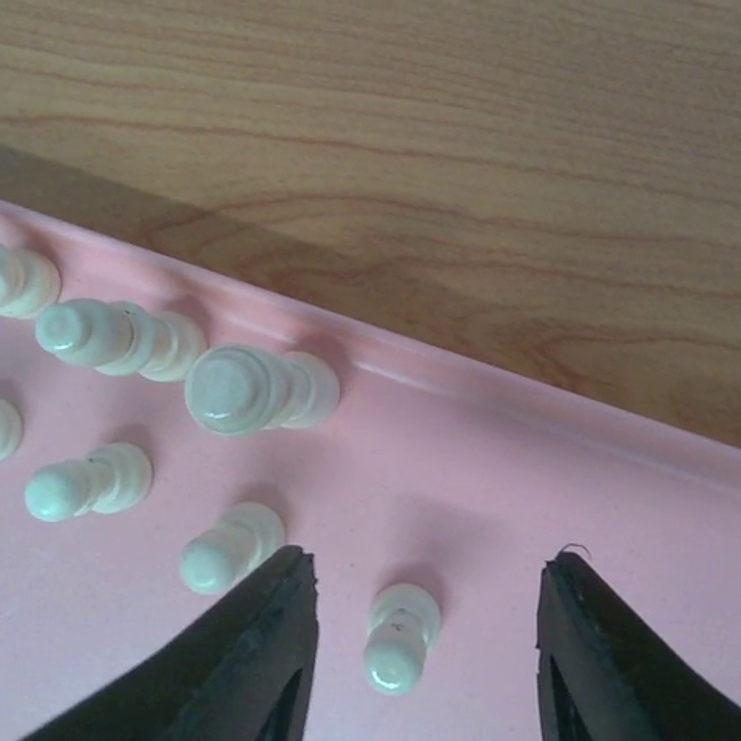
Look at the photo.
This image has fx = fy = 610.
How far ahead, along the approach direction, is the pink tray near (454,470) from the gripper fingers?
(A) 3 cm
(B) 4 cm
Answer: B
